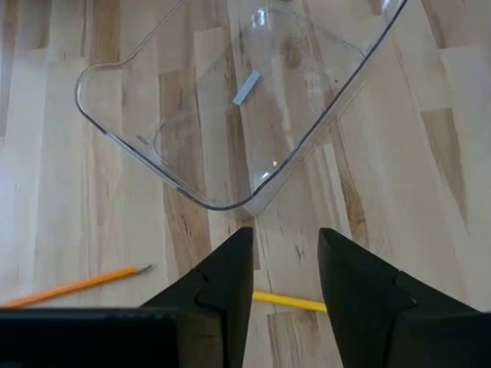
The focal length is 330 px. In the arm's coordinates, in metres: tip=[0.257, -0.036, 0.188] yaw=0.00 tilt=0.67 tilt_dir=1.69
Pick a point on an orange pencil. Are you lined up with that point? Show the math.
Orange pencil: at (130, 271)
Where the gripper would land if lowered vertically: (294, 276)
Offset right in the image ≈ -0.155 m
Offset up in the image ≈ 0.005 m
Image right, in the arm's axes = (cos(yaw), sin(yaw)) = (cos(0.00), sin(0.00)) = (1.000, 0.000)
Image up, in the arm's axes = (-sin(yaw), cos(yaw)) = (0.000, 1.000)
Move = offset right · image right + offset up · image up = -0.155 · (1.000, 0.000) + 0.005 · (0.000, 1.000) = (-0.155, 0.005) m
Target = tip + move = (0.257, -0.036) + (-0.155, 0.005) = (0.102, -0.031) m
Length of the move = √((-0.155)² + 0.005²) = 0.155 m
Lined up (within 0.02 m)? 0.155 ≥ 0.02, so no
